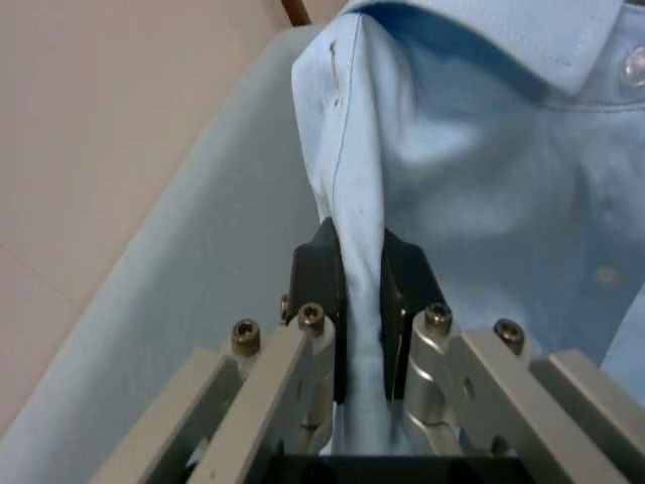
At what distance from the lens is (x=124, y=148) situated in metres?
0.571

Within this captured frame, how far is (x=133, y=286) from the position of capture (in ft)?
1.616

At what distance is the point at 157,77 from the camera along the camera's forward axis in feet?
2.055

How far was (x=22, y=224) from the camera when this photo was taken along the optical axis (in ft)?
1.515

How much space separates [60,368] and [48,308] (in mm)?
84

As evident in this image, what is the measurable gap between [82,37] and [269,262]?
0.427 m

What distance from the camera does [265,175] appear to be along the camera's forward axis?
26.72 inches

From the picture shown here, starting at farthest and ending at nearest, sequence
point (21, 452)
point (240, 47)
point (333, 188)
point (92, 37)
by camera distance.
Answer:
point (240, 47)
point (92, 37)
point (21, 452)
point (333, 188)

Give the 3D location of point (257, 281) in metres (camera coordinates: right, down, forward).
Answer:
(-0.122, 0.057, 0.643)

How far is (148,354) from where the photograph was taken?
484 mm

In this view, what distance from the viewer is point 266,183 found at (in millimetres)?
679

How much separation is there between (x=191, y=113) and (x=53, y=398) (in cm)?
44.5

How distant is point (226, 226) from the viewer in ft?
1.978

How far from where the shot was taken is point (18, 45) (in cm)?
47.0

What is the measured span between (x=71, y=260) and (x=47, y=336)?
0.088 metres

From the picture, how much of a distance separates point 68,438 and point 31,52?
41.8cm

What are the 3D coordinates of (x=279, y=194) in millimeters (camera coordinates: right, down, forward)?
(-86, -79, 703)

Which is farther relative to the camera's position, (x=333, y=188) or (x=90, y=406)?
(x=90, y=406)

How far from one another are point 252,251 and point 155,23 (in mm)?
382

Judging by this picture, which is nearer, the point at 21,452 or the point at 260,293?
the point at 21,452

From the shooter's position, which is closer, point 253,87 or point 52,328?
point 52,328

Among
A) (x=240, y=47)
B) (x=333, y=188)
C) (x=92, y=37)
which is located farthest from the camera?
(x=240, y=47)

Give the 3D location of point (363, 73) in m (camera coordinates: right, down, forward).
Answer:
(0.019, -0.055, 0.142)
